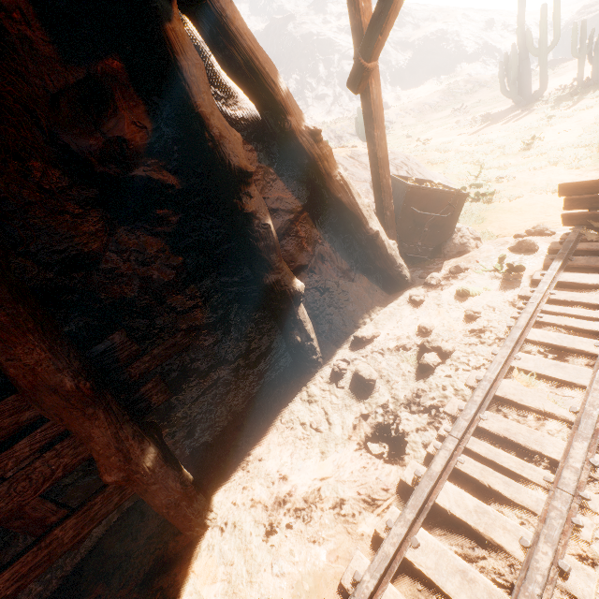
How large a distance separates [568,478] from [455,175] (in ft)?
35.7

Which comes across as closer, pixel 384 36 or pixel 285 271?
pixel 285 271

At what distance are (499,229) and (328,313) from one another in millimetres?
4392

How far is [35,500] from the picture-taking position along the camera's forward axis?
7.10 feet

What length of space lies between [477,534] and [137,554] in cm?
298

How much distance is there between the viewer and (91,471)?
2955 millimetres

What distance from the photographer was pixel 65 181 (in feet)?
7.23

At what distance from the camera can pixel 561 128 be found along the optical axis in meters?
11.0

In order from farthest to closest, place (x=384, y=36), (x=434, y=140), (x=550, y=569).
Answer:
(x=434, y=140)
(x=384, y=36)
(x=550, y=569)

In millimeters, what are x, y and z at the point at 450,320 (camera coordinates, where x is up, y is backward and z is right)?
(-269, -3820, 1928)

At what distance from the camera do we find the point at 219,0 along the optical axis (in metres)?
2.35

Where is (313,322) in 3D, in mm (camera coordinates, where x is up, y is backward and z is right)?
(-306, -3990, 181)

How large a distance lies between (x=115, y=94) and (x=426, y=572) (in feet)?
13.2

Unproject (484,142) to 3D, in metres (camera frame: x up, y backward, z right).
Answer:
(6.58, -12.56, 7.75)

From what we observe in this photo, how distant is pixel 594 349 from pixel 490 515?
192 centimetres

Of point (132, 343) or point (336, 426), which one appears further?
point (336, 426)

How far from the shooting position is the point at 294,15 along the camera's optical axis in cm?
5325

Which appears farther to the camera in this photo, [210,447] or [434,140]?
[434,140]

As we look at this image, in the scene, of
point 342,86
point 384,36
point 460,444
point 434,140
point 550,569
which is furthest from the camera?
point 342,86

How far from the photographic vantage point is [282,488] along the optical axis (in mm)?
2838

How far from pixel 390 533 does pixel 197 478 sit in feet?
7.00

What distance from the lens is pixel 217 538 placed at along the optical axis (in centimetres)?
258

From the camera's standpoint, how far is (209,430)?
3545 mm
